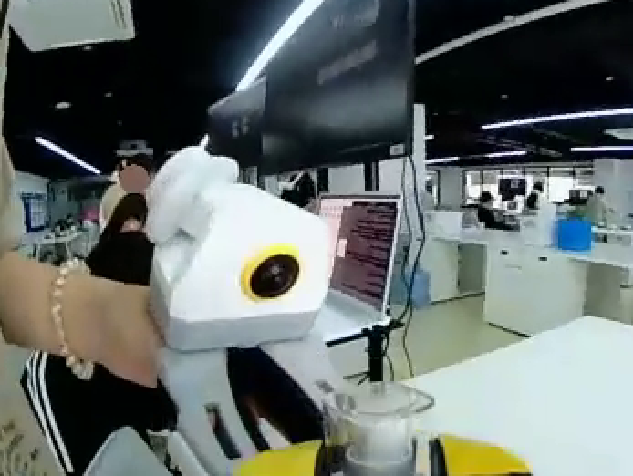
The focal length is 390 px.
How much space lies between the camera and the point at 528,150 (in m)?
4.597

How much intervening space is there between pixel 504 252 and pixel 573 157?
9.750 ft

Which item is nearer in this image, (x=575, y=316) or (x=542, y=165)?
(x=575, y=316)

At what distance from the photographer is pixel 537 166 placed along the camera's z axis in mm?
4594

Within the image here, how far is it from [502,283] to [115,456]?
3.009 meters

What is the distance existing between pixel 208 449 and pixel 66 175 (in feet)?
19.859

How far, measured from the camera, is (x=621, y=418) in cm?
43.8

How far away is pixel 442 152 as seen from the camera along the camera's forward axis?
4.917 meters

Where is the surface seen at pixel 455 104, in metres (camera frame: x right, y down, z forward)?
(1.727, -1.766, 4.534)

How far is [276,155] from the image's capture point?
0.935 metres

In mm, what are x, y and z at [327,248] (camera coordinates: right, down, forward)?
(5, 5, 165)

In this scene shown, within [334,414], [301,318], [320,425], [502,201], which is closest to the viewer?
[334,414]

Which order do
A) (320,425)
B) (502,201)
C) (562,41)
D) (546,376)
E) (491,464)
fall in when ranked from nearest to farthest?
(491,464)
(320,425)
(546,376)
(562,41)
(502,201)

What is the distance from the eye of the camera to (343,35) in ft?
2.125

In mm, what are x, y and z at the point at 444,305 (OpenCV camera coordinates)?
(1247, 660, 3579)

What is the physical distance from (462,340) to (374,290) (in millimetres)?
2267

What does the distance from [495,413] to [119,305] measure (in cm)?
60.3

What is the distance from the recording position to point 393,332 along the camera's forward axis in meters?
2.930

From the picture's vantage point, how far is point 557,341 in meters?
0.816

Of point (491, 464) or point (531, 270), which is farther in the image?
point (531, 270)

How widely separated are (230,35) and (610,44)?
325.0 cm

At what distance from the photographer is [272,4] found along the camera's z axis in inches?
98.74

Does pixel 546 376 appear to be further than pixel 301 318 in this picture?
Yes
